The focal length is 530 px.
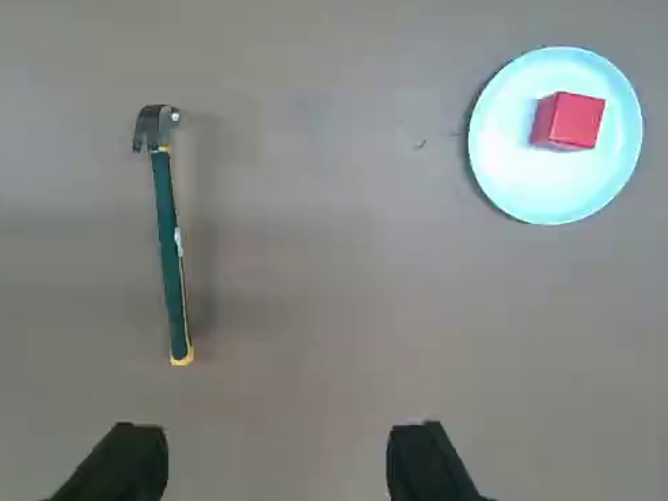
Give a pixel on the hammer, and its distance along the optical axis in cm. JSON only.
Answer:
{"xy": [174, 254], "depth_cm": 54.6}

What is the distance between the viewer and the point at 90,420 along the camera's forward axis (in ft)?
2.004

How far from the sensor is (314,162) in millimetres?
578

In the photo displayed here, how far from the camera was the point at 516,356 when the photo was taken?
2.017ft

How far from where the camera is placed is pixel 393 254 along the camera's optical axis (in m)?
0.594

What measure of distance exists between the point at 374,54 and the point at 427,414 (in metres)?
0.412

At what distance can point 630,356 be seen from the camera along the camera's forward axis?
61.9 centimetres

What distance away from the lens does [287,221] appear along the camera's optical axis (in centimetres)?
58.6

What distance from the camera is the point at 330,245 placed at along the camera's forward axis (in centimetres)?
59.1

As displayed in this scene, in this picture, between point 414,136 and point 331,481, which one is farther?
point 331,481

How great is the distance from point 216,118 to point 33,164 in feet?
0.692

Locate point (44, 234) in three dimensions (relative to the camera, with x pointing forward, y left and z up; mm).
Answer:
(579, 327, 19)

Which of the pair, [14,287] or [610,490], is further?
[610,490]

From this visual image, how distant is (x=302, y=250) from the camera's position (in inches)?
23.25

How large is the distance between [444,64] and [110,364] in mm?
505

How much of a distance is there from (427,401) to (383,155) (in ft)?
0.951

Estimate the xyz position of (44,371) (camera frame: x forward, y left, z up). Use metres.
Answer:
(0.601, 0.343, -0.143)
